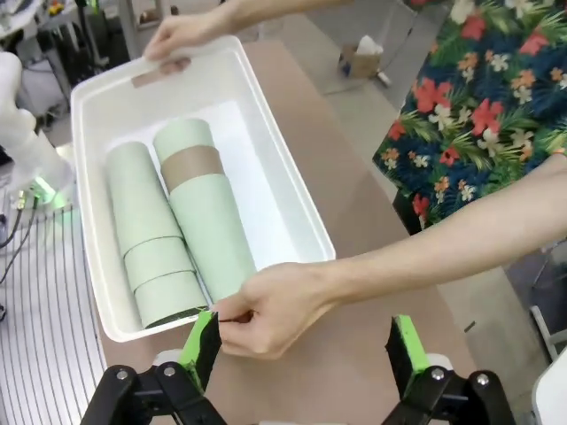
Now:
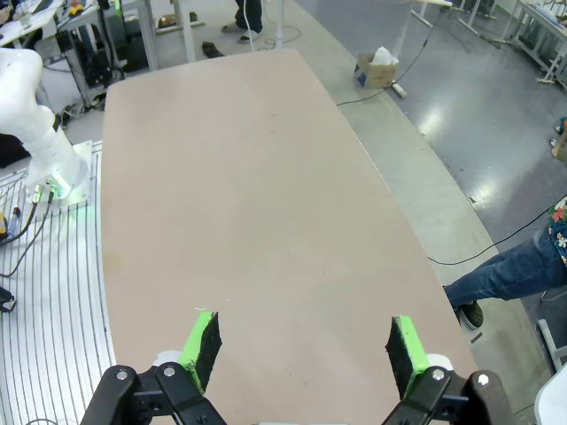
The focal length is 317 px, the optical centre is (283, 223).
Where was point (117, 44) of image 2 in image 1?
[98, 42]
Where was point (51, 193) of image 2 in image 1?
[36, 198]
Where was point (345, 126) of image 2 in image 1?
[331, 118]
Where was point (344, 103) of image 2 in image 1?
[328, 93]
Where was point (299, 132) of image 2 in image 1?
[285, 126]
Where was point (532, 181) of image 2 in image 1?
hidden
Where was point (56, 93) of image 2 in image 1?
[38, 94]
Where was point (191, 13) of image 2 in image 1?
[172, 7]
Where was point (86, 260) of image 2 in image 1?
[73, 265]
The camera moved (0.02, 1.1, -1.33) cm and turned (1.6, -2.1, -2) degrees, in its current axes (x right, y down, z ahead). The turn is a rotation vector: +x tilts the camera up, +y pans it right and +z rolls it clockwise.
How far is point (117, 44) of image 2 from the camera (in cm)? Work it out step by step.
Match in image 1: (98, 42)
Lens distortion: too large to triangulate
Depth ≈ 214.7 cm
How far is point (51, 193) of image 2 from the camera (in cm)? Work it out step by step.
Match in image 1: (36, 198)
Lens distortion: too large to triangulate
Depth ≈ 71.5 cm
